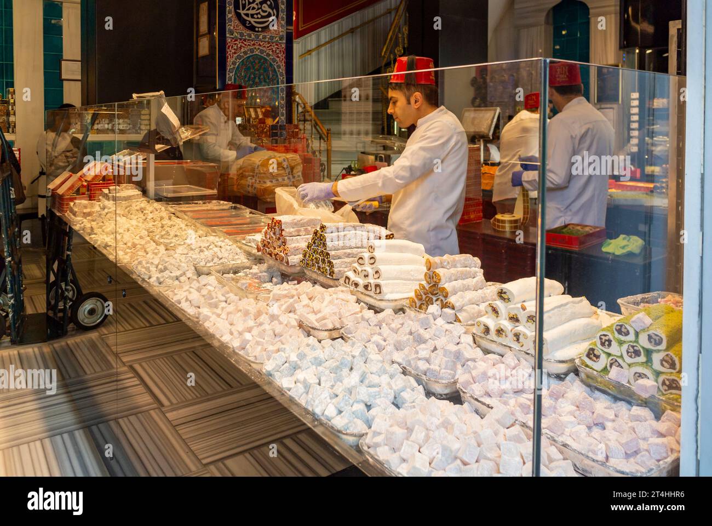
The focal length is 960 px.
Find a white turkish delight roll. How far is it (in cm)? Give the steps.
Pixel: (527, 290)
Edges: (497, 293), (562, 286)
Size in pixels = sqrt((562 - 497)^2 + (293 - 286)^2) = 65 px
Actual size ≈ 13.9 cm
Depth = focal length * actual size / size in pixels = 960 * 13.9 / 65 = 205.3 cm
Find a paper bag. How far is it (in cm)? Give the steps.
Pixel: (298, 208)
Edges: (275, 198), (358, 222)
Size in pixels = sqrt((358 - 275)^2 + (222 - 198)^2) = 86 px
Actual size ≈ 28.3 cm
Depth = focal length * actual size / size in pixels = 960 * 28.3 / 86 = 315.9 cm
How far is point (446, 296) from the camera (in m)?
2.40
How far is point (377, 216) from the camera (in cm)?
268.2
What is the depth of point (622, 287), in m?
2.17
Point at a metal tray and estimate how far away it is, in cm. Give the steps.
Pixel: (577, 456)
Edges: (462, 400), (676, 475)
Size in pixels = sqrt((676 - 462)^2 + (475 - 400)^2) = 227 px
Actual size ≈ 46.1 cm
Depth = focal length * actual size / size in pixels = 960 * 46.1 / 227 = 195.0 cm
